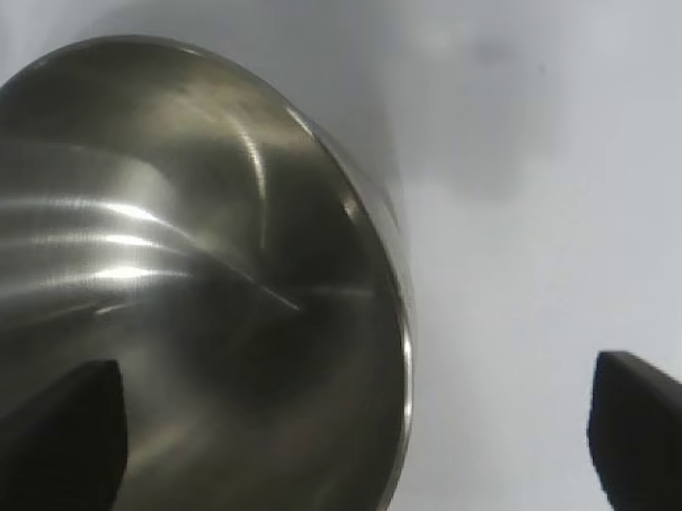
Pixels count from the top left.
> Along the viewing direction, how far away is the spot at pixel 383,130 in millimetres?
283 millimeters.
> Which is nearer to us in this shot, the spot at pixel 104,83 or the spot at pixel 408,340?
The spot at pixel 408,340.
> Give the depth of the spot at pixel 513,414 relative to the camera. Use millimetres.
279 millimeters.
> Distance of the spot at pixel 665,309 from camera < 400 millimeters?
Yes.
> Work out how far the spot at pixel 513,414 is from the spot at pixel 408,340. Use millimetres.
95 millimeters.
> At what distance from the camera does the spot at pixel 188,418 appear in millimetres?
314 millimeters.
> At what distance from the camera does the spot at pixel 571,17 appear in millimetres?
253 millimeters.
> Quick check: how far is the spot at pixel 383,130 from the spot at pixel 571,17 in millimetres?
84 millimeters.
